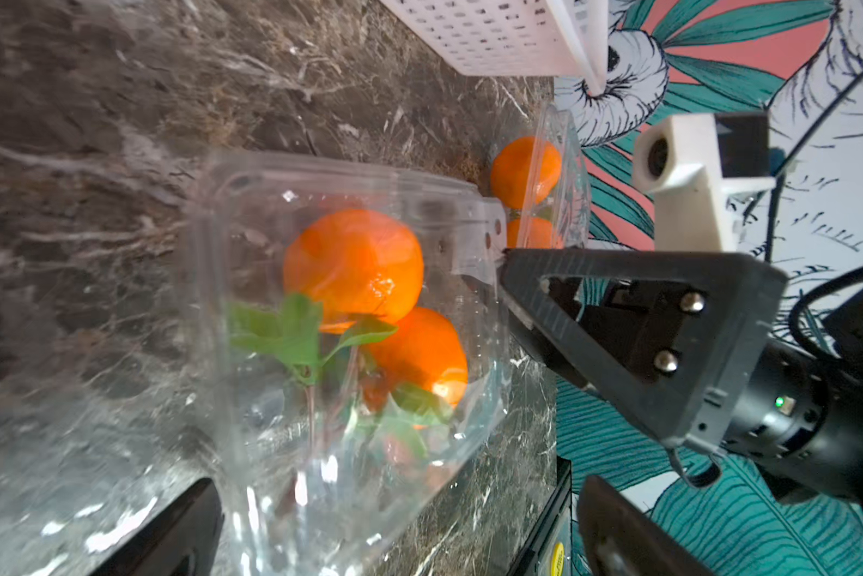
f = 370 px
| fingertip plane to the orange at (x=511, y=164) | 280 mm |
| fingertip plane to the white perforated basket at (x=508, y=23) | 193 mm |
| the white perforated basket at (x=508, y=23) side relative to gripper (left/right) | right |
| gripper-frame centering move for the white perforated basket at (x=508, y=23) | 66 mm right / 120 mm up |
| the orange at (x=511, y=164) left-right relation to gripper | right |
